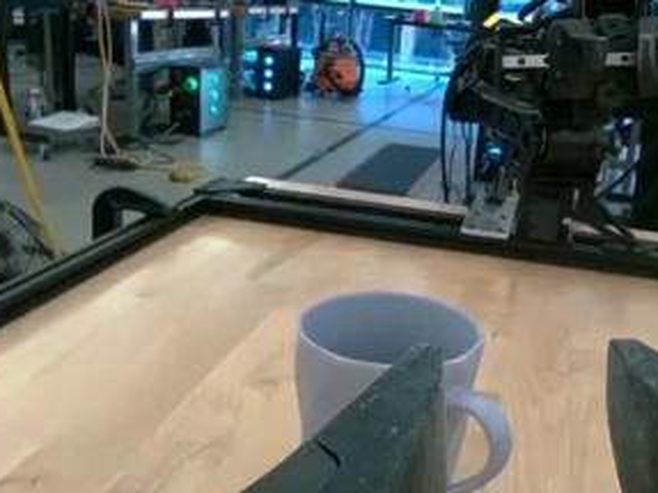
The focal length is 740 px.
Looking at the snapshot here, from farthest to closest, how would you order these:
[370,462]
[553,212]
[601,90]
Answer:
[553,212] > [601,90] > [370,462]

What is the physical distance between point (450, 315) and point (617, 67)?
0.31 metres

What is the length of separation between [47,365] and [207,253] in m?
0.24

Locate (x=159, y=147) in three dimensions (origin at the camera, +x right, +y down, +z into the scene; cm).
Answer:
(-102.1, -61.3, 481.3)

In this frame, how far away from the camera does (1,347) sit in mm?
537

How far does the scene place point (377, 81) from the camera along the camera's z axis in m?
5.50

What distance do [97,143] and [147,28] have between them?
801 mm

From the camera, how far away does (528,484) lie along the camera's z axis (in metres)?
0.40

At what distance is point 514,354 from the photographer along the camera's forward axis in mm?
545

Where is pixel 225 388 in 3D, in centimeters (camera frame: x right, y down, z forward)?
(-6.3, 9.0, 49.2)

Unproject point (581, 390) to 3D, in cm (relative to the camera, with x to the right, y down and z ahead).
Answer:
(17.4, 10.0, 49.2)

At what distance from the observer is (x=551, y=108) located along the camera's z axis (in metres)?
0.70

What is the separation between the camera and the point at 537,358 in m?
0.54

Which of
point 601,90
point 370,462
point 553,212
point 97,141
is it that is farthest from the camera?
point 97,141

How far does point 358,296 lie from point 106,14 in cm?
469.4

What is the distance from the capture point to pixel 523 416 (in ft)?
1.52

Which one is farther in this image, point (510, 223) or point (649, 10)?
point (510, 223)

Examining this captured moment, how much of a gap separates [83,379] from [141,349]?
0.159 feet

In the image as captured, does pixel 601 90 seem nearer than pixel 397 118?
Yes

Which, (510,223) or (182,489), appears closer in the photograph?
(182,489)

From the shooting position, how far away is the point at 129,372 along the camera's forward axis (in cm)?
50.9

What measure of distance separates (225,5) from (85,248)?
15.656ft

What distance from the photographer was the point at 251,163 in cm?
446.6
